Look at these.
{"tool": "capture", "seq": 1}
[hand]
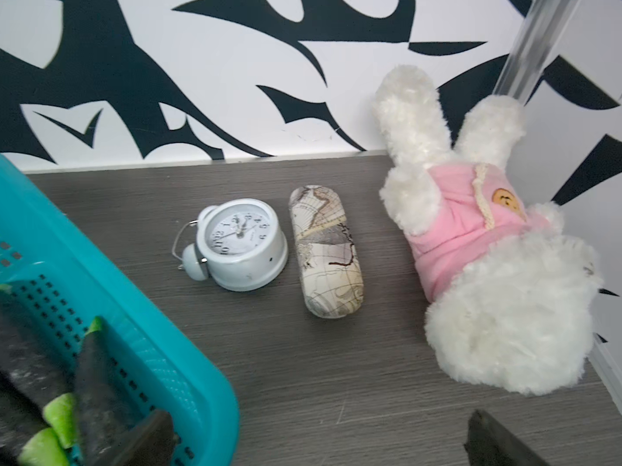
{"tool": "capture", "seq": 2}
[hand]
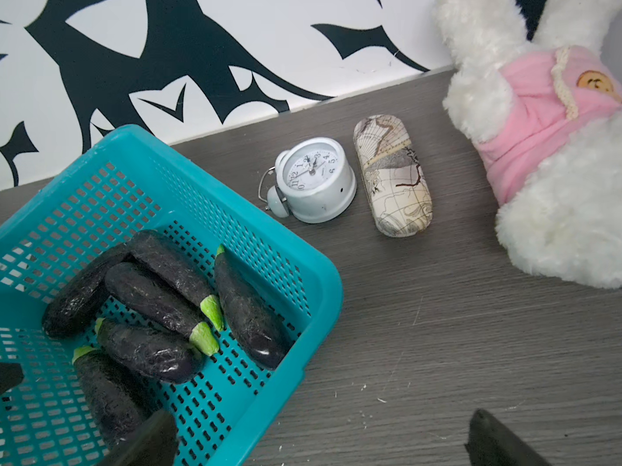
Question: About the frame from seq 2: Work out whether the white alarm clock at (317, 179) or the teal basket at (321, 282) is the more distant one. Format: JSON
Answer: {"value": "white alarm clock"}

